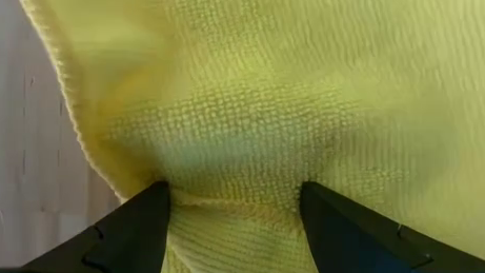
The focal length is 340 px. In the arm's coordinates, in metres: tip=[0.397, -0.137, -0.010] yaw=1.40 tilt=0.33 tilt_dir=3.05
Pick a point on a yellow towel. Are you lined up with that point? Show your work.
Yellow towel: at (233, 195)
Spot straight below the gripper: (241, 199)
Offset right in the image ≈ -0.003 m
Offset up in the image ≈ 0.001 m
Image right, in the arm's axes = (cos(yaw), sin(yaw)) = (cos(1.40), sin(1.40)) = (0.170, 0.985)
Image up, in the arm's axes = (-sin(yaw), cos(yaw)) = (-0.985, 0.170)
Move = offset right * image right + offset up * image up = -0.003 * (0.170, 0.985) + 0.001 * (-0.985, 0.170) = (-0.001, -0.003) m
Goal = tip + move = (0.397, -0.137) + (-0.001, -0.003) = (0.396, -0.140) m
Length of the move = sqrt((-0.001)^2 + (-0.003)^2) = 0.003 m
Lined up (within 0.02 m)? 0.003 < 0.02, so yes
